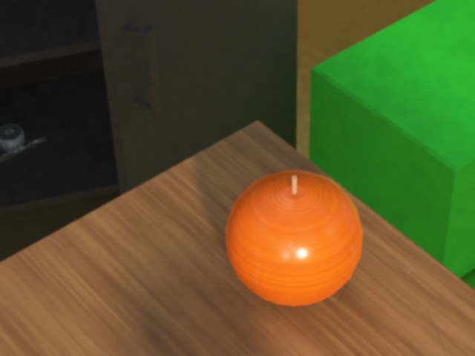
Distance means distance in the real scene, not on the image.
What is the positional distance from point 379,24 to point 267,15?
0.527 meters

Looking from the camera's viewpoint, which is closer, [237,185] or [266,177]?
[266,177]

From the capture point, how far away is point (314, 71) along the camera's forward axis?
1.596m

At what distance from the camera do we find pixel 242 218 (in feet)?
1.936

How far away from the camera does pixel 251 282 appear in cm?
59.3

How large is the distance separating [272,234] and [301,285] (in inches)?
1.13

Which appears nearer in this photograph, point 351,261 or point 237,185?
point 351,261

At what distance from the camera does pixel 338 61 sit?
5.255ft

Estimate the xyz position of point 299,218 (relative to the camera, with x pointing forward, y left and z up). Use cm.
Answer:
(57.8, -3.0, -1.9)

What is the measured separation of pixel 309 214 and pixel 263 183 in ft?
0.107

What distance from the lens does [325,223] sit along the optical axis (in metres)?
0.580

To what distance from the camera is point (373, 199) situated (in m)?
1.624

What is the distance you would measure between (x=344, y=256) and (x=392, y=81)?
100.8 centimetres

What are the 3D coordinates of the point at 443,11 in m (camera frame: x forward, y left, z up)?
(1.677, -0.285, 0.230)

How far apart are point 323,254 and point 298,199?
2.9cm

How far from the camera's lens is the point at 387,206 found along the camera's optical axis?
1605mm

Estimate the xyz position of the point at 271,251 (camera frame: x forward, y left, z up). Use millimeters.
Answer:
(578, -16, -35)

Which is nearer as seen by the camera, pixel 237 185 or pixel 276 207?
pixel 276 207

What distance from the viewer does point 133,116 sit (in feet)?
4.532

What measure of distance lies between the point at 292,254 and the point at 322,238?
0.054 feet

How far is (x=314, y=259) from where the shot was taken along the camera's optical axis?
1.895 ft
